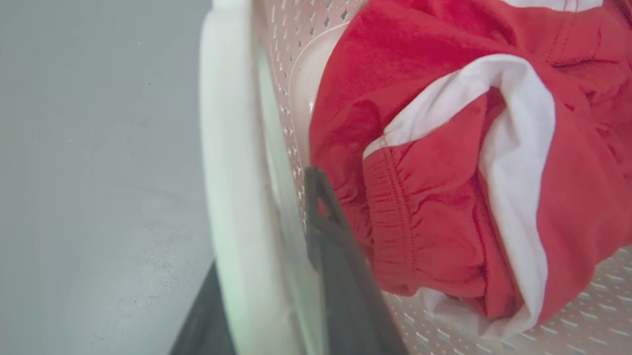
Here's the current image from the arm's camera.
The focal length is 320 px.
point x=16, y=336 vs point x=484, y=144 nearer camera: Point x=484, y=144.
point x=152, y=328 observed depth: 9.0 inches.
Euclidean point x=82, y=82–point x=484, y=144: 11.5 inches.
